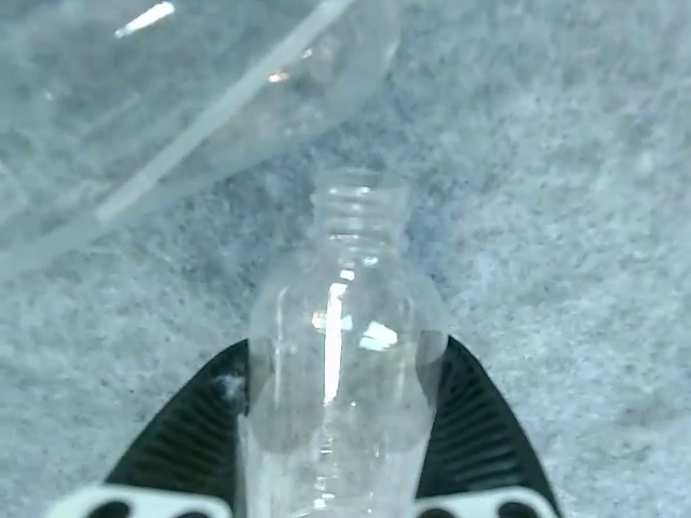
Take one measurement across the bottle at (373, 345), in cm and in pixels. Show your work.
Real size ≈ 4.6 cm
Opposite edges: (249, 342), (444, 347)
Apparent size = √((444 − 249)² + (347 − 342)²) = 195 px
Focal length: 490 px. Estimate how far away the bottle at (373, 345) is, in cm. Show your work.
Depth = focal length × real size / apparent size = 490 × 4.6 / 195 = 11.6 cm
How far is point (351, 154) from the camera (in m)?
0.105
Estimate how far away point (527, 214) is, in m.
0.109
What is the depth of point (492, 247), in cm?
11.3
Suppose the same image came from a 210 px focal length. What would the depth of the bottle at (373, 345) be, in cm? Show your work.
Depth = focal length × real size / apparent size = 210 × 4.6 / 195 = 5.0 cm
